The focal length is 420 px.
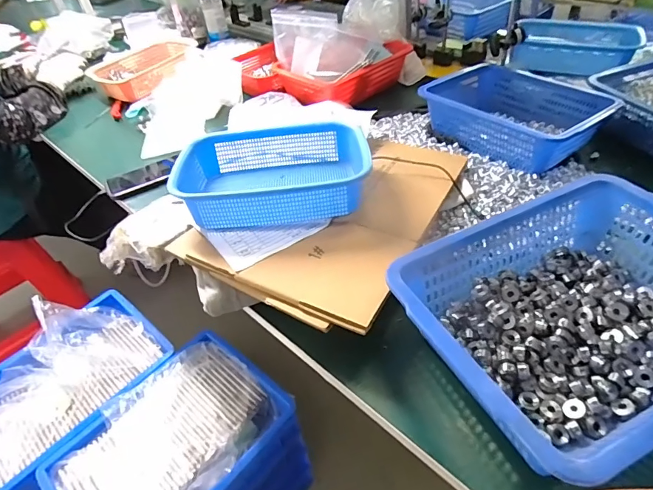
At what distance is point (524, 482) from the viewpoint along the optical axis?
412 millimetres

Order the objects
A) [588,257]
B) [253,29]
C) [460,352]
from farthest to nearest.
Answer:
[253,29] → [588,257] → [460,352]

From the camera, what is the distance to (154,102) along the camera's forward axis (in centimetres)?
107.0

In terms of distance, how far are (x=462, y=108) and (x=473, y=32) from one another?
59.6cm

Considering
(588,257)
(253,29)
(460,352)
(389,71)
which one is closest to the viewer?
(460,352)

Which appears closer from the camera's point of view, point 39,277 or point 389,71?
point 389,71

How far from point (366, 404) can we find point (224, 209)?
0.32m

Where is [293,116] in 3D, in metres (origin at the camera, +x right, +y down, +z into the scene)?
(-0.067, -0.263, 0.857)

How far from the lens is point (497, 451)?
43.8cm

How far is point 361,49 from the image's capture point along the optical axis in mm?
1012

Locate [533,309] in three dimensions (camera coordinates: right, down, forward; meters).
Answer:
(0.246, 0.077, 0.498)

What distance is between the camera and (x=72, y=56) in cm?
120.3

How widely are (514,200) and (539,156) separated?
102mm

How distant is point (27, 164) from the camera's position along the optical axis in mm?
1193

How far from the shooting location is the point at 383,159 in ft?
2.41

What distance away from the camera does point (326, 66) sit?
1.00 metres

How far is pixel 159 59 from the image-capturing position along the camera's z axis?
52.17 inches

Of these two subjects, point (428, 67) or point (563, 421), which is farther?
point (428, 67)

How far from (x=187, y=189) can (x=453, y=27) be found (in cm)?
101.9

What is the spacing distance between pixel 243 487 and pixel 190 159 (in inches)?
24.25

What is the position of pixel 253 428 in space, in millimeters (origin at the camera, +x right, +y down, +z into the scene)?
(-147, 367, 839)

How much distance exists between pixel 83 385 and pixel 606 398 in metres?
0.93

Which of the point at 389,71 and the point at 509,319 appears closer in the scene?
the point at 509,319
